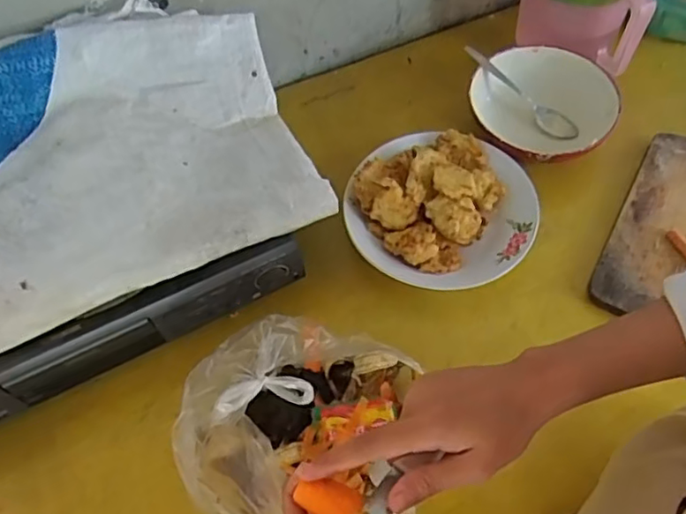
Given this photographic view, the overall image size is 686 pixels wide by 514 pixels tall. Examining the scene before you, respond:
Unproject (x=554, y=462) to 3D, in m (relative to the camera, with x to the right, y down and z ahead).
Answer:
(0.185, 0.179, 0.526)

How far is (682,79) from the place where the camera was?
766 millimetres

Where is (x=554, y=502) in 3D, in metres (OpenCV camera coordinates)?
(0.183, 0.212, 0.520)

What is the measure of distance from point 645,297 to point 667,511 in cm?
28.5

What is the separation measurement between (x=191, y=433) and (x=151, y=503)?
0.116m

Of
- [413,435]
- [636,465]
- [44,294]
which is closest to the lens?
[413,435]

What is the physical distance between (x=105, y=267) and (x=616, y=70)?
64.3 cm

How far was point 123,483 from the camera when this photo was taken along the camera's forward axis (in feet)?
1.862

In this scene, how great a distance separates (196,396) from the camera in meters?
0.495

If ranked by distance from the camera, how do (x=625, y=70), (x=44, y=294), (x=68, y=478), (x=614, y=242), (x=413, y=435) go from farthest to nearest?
(x=625, y=70), (x=614, y=242), (x=68, y=478), (x=44, y=294), (x=413, y=435)

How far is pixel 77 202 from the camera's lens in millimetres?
535

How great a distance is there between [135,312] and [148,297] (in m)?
0.019

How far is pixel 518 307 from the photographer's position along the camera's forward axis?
2.043 ft

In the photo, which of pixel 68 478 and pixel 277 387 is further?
pixel 68 478

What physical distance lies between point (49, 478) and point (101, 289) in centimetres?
19.3

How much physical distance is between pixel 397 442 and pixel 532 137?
494 mm

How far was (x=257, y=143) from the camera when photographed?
61.0 centimetres

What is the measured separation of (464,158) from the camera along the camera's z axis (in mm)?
680

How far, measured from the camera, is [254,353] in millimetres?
509

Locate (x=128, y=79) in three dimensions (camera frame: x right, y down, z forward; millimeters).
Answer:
(-208, -174, 600)

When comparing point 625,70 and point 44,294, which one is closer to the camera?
point 44,294

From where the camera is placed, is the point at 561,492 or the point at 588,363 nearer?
the point at 588,363

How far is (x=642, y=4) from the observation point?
67.0 centimetres
